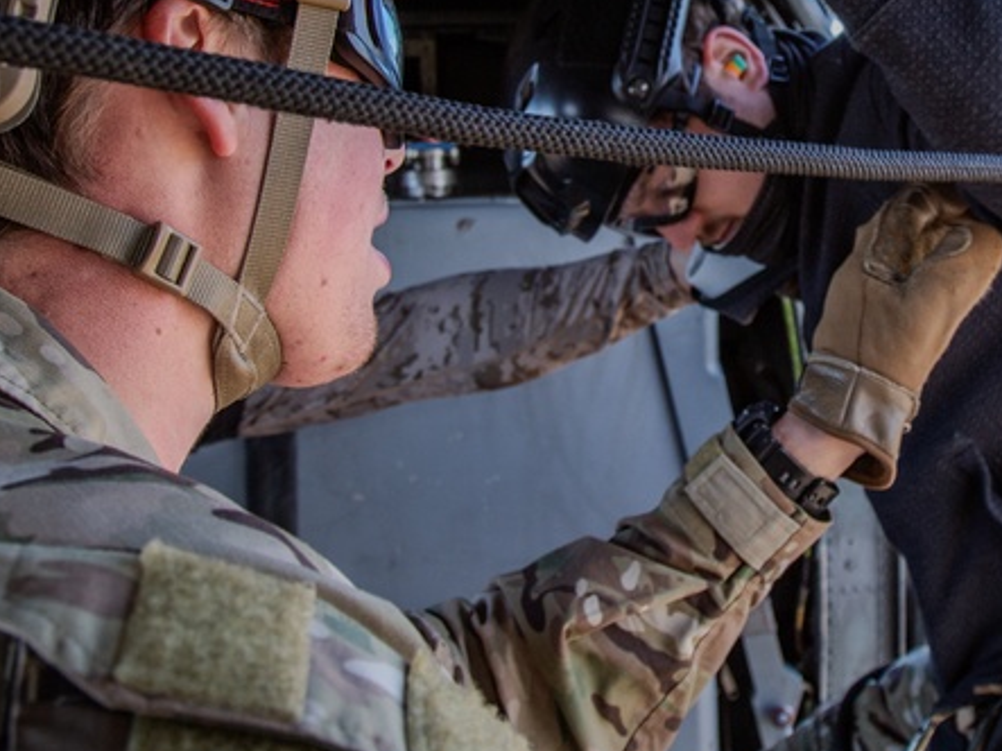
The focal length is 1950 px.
**Question:** How far off is the tan tactical glove near x=894, y=322 from whoever took this picture?
**Answer:** Roughly 114.6cm.

